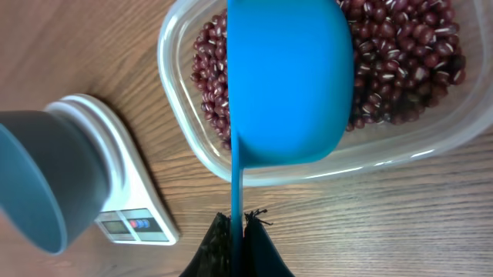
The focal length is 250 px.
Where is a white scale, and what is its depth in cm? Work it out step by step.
Position in the image: (134, 221)
Edges: (71, 95), (145, 244)
Apparent span = sqrt((145 - 71)^2 + (244 - 95)^2) = 166 px
Actual span: about 21.5 cm
Distance = focal length * actual span / apparent span = 250 * 21.5 / 166 = 32.4 cm
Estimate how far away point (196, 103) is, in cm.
16.2
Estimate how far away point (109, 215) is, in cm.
35.5
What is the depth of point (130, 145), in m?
0.290
